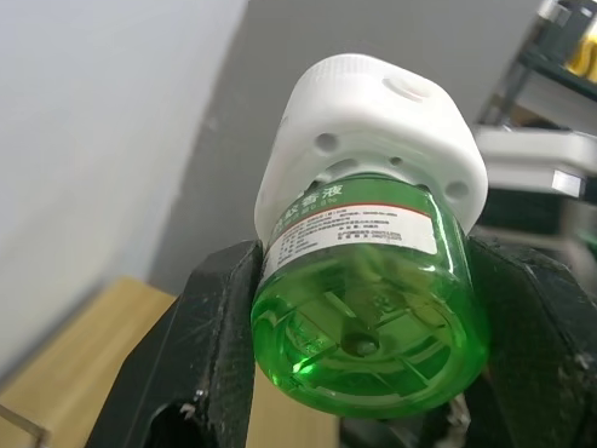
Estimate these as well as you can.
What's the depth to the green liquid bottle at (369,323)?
About 8.3 centimeters.
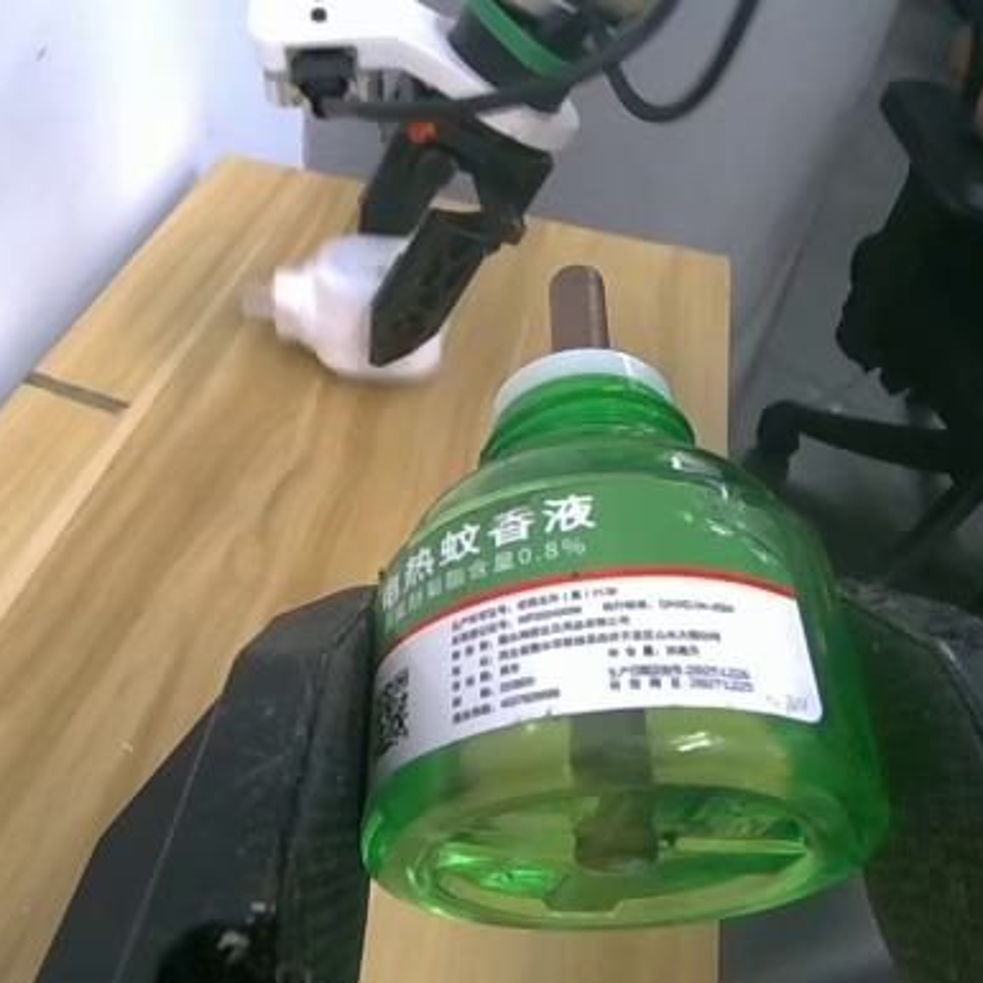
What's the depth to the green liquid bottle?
About 6.6 centimeters.
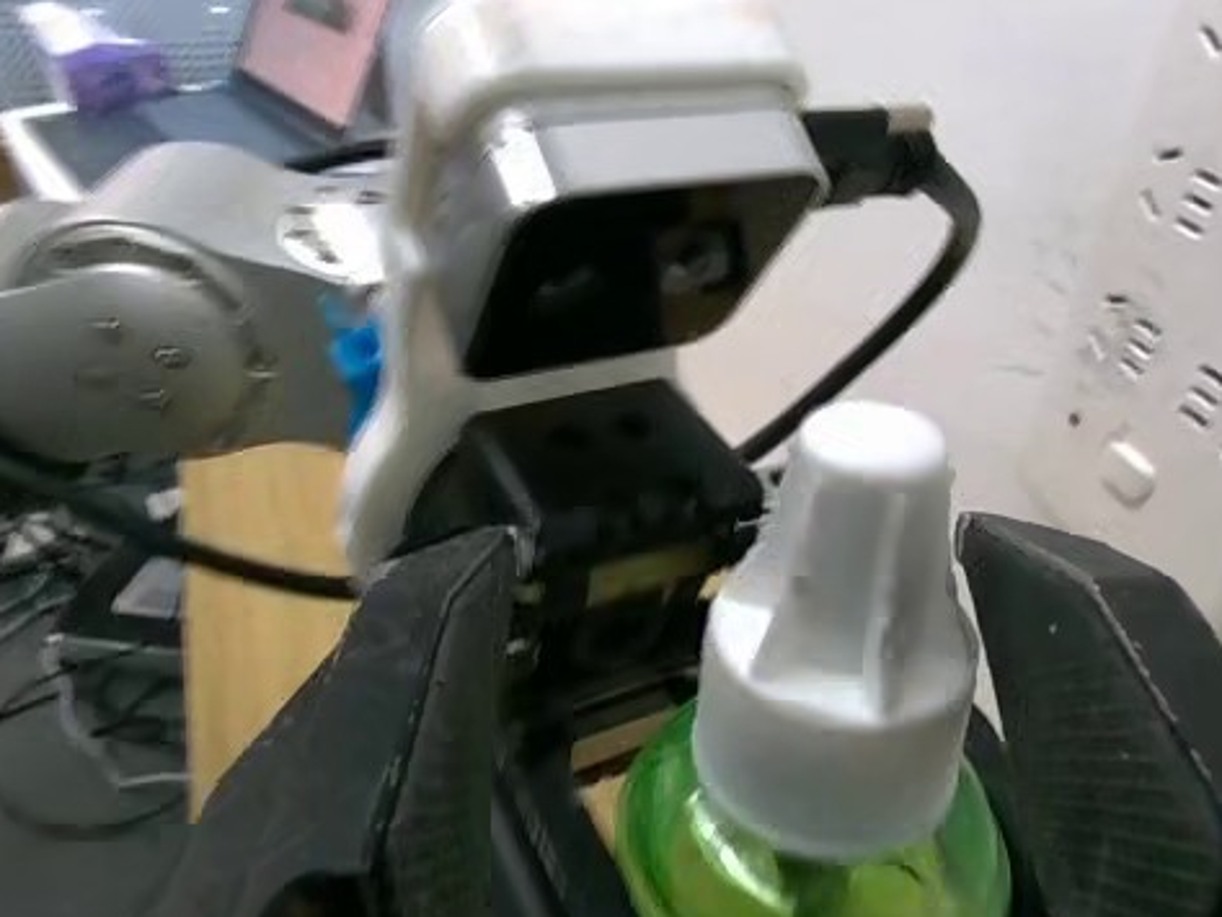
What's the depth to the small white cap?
About 8.6 centimeters.
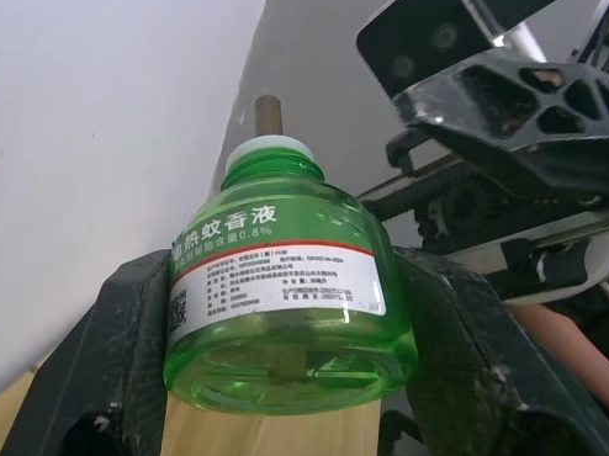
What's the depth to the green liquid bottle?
About 6.8 centimeters.
